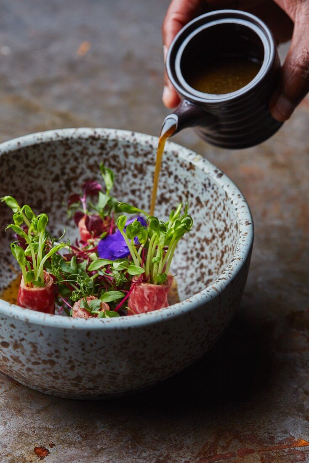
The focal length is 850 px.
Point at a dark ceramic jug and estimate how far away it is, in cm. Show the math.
Position in the image: (236, 105)
Edge pixels: (219, 11), (229, 147)
Apparent size = √((229 − 219)² + (147 − 11)²) = 136 px
Real size ≈ 8.4 cm
Distance from the camera = focal length × real size / apparent size = 850 × 8.4 / 136 = 52.5 cm
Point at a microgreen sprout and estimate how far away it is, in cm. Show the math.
Position in the image: (32, 241)
Edge pixels: (13, 198), (41, 285)
Apparent size = √((41 − 13)² + (285 − 198)²) = 91 px
Real size ≈ 5.0 cm
Distance from the camera = focal length × real size / apparent size = 850 × 5.0 / 91 = 46.7 cm
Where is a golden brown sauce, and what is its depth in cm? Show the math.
Position in the image: (158, 164)
Edge pixels: (150, 214), (172, 125)
Apparent size = √((172 − 150)² + (214 − 125)²) = 92 px
Real size ≈ 5.7 cm
Distance from the camera = focal length × real size / apparent size = 850 × 5.7 / 92 = 52.7 cm
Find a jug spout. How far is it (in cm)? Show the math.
Position in the image: (187, 118)
Edge pixels: (162, 125), (212, 114)
Apparent size = √((212 − 162)² + (125 − 114)²) = 51 px
Real size ≈ 3.0 cm
Distance from the camera = focal length × real size / apparent size = 850 × 3.0 / 51 = 50.0 cm
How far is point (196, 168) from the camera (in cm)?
53.1
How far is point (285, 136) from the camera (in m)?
0.698
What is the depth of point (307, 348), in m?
0.520
